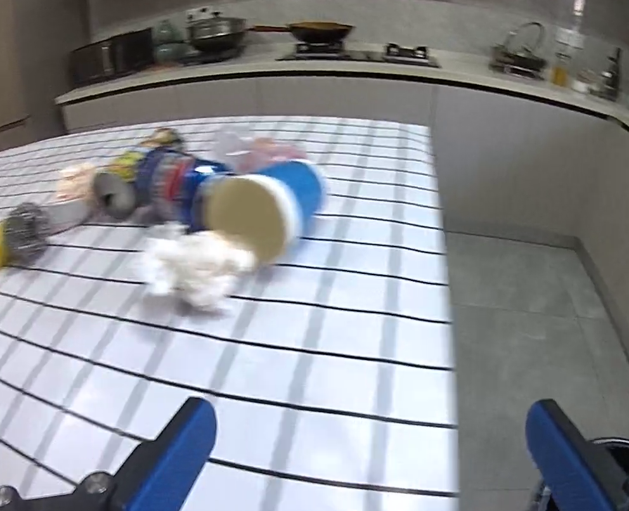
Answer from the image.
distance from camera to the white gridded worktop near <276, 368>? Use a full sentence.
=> The z-distance from the camera to the white gridded worktop near <276, 368> is 21.4 cm.
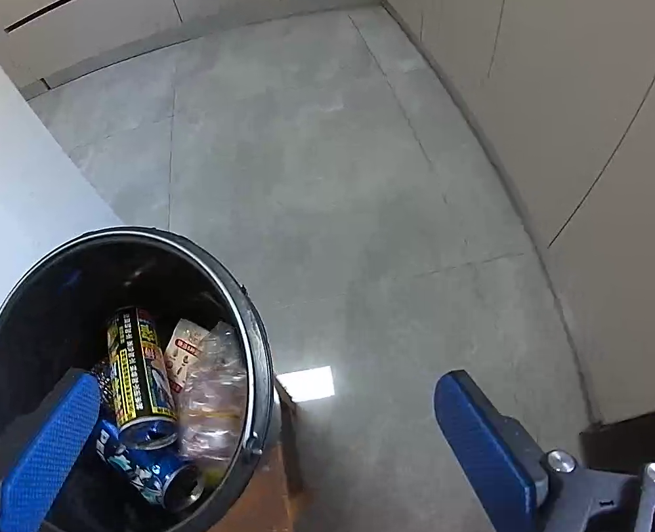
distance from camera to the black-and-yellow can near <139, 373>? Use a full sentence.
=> The z-distance from the camera to the black-and-yellow can near <139, 373> is 30.3 cm.
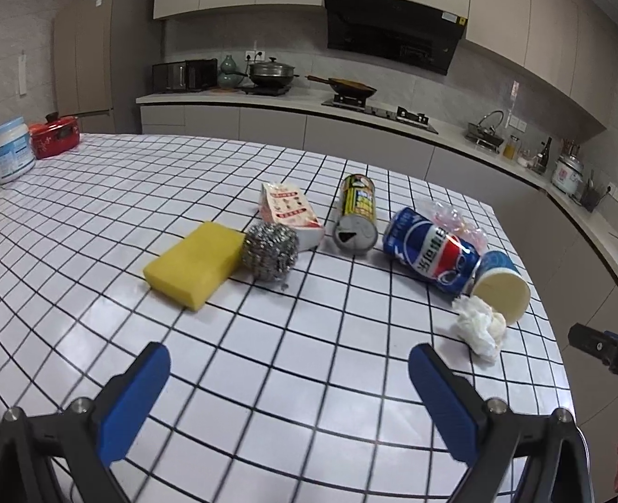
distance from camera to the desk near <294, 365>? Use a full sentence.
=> The z-distance from the camera to the desk near <294, 365> is 21.4 cm.
